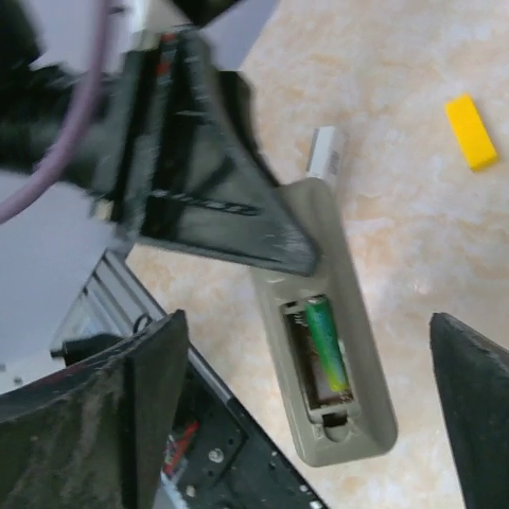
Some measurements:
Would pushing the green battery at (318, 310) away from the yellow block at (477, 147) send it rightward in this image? No
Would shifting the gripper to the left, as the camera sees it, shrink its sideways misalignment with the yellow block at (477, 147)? No
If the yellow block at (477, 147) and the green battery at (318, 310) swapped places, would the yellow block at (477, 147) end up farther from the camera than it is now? No
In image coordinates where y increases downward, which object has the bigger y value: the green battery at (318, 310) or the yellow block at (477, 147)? The green battery
